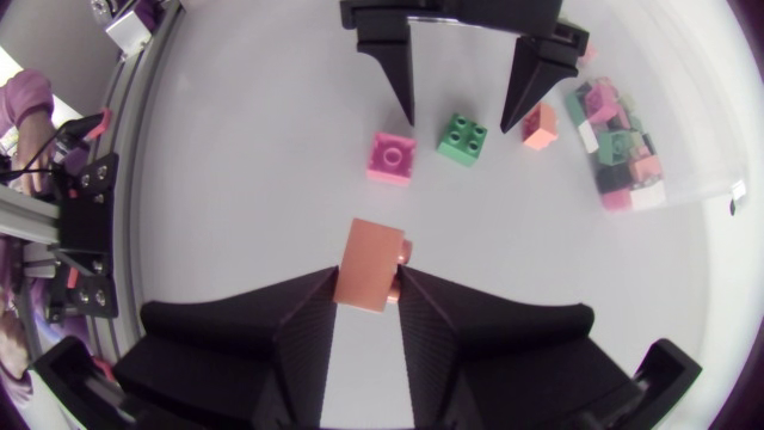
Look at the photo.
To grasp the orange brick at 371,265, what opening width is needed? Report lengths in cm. 2.1 centimeters.
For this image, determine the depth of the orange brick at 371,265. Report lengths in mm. 93 millimeters.
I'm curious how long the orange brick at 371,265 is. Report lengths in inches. 1.2 inches.
